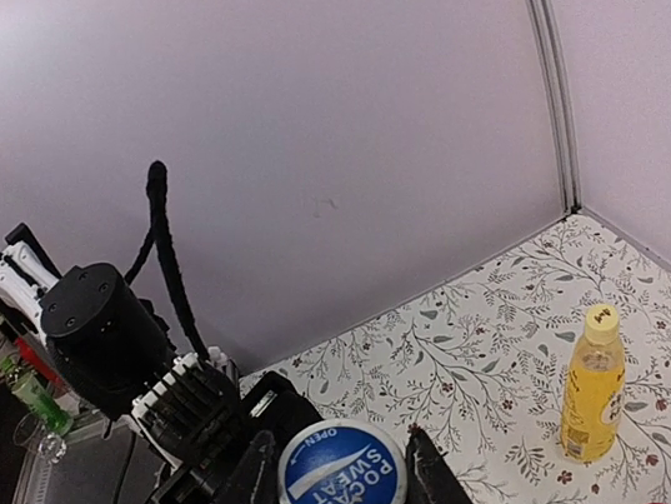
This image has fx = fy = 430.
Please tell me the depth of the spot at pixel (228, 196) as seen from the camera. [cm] 62.2 cm.
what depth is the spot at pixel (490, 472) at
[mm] 434 mm.
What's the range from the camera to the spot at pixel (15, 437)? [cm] 63.3 cm.
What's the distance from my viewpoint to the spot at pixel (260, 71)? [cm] 54.3 cm.
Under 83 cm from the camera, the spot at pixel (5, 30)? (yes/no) Yes.
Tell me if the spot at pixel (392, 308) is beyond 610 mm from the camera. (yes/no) Yes.
